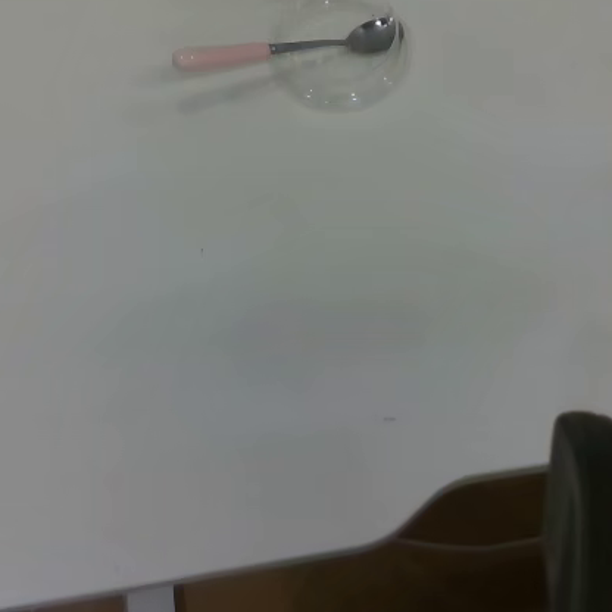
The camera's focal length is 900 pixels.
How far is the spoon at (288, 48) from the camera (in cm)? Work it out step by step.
Physical size ≈ 14.2 cm
Edges: (175, 67), (396, 32)
Size in the image = √((396 - 175)² + (67 - 32)²) = 224 px
Depth = focal length × physical size / size in the image = 900 × 14.2 / 224 = 57.1 cm
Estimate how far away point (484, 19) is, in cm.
58.5
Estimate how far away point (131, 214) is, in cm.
53.5
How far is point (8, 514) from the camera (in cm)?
46.4
